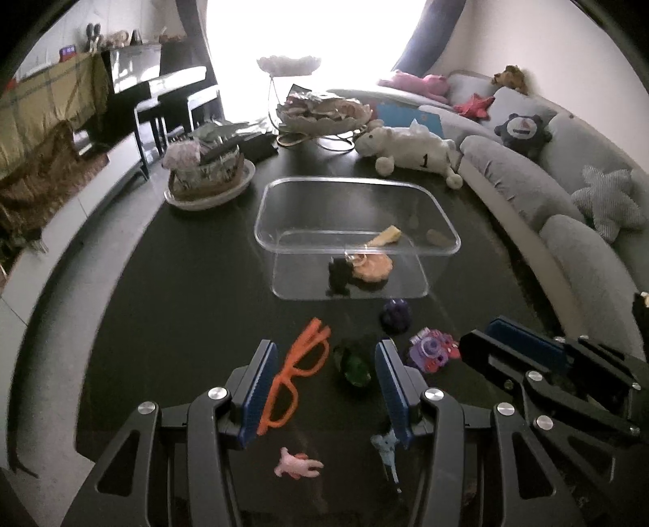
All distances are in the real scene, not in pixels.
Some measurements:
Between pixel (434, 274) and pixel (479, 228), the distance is 0.270 metres.
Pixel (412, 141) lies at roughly 0.541 metres from the camera.
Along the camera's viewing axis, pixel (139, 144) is 1.158 metres out.
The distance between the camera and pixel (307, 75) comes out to 0.502 metres.
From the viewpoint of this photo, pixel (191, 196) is 0.435 metres away.
